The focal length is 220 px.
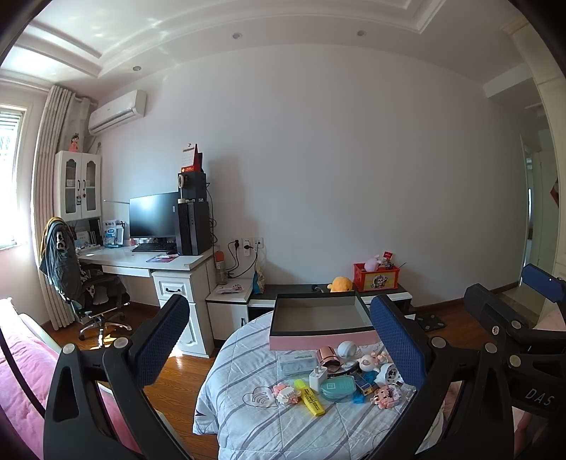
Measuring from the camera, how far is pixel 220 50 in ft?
4.884

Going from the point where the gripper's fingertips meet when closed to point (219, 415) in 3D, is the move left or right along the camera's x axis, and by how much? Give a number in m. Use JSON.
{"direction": "left", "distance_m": 0.115}

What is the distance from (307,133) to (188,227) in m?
1.163

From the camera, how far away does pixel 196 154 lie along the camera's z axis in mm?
1458

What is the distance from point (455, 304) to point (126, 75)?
435.8cm

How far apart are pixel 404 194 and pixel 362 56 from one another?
54.74 inches

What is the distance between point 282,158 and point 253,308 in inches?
44.81

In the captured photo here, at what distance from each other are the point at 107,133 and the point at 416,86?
131.91 inches

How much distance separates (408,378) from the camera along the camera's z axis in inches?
2.45

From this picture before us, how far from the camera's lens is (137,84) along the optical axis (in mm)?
1637

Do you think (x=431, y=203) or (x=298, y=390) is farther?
(x=431, y=203)

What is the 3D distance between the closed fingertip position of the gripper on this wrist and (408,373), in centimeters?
8.9

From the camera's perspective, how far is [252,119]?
1625 millimetres

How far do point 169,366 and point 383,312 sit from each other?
1.642 meters

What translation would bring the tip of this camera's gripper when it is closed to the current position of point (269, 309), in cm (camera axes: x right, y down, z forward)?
(-6.0, 48.9, 129.2)

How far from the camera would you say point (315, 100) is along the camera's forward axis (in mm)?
1566

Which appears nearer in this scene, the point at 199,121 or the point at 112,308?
the point at 112,308

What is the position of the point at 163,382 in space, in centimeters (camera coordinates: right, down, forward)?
(-74.6, 97.8, 102.7)

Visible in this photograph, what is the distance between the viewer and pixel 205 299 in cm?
142.6

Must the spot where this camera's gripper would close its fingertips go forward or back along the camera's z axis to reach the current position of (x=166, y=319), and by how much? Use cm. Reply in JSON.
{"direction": "back", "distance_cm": 4.6}

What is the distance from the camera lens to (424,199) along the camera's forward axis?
62.92 inches

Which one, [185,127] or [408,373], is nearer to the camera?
[408,373]

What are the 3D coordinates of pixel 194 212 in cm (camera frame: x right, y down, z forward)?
(-57.1, -13.7, 141.3)

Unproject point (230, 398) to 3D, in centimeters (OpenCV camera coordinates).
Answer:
(-9.6, 33.3, 33.7)

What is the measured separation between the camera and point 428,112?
4.847 ft

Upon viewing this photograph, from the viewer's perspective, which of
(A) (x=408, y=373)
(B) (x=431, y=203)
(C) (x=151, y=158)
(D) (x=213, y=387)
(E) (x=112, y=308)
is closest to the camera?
(A) (x=408, y=373)

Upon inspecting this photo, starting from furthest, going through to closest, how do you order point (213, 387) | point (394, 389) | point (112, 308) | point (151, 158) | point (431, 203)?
point (151, 158) → point (431, 203) → point (112, 308) → point (213, 387) → point (394, 389)
